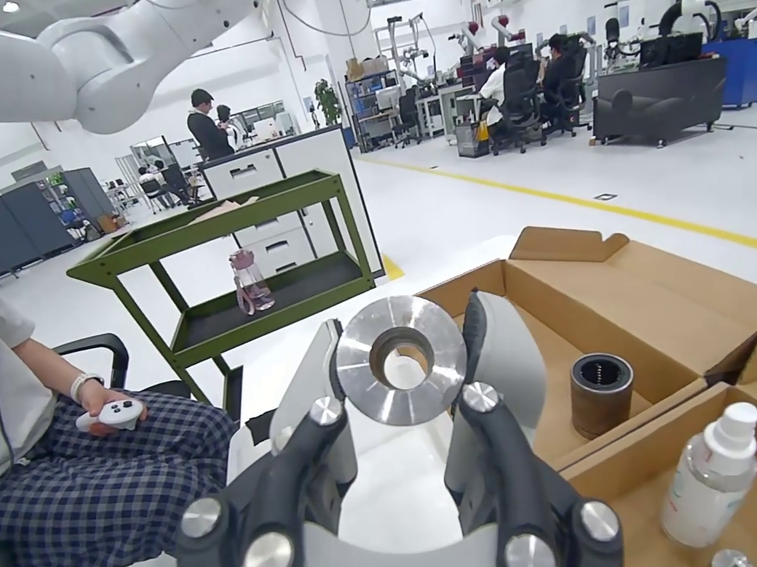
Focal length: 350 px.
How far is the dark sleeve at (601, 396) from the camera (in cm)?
29.2
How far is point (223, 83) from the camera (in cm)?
534.2
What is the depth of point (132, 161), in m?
5.288
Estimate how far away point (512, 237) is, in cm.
74.3
